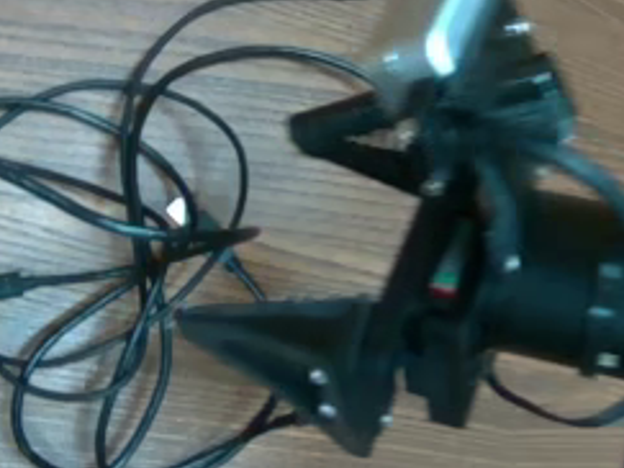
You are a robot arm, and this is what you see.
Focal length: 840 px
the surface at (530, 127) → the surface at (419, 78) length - 3.3 cm
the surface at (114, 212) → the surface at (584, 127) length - 32.2 cm
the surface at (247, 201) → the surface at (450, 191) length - 21.7 cm
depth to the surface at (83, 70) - 44.1 cm
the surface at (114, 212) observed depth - 43.6 cm
